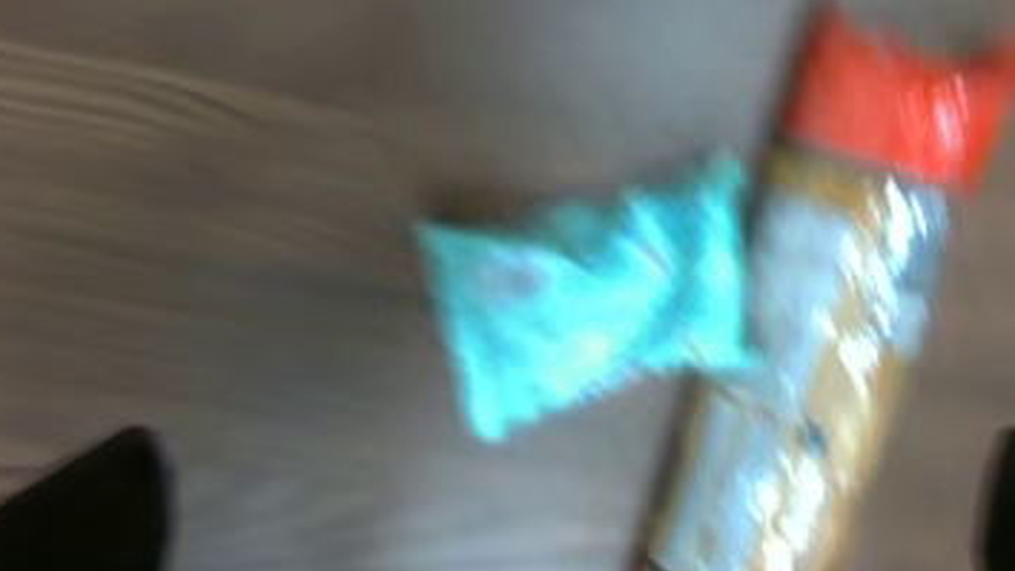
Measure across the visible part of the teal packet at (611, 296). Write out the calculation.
Actual span ≈ 11.6 cm
Edges: (443, 336), (745, 266)
Span in the image = sqrt((745 - 443)^2 + (336 - 266)^2) = 310 px
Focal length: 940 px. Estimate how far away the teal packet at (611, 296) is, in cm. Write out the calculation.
Depth = focal length * actual span / span in the image = 940 * 11.6 / 310 = 35.2 cm
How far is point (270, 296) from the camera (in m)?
0.373
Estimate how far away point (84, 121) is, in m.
0.359
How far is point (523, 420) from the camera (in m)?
0.386
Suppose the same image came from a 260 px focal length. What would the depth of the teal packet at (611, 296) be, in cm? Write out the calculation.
Depth = focal length * actual span / span in the image = 260 * 11.6 / 310 = 9.7 cm
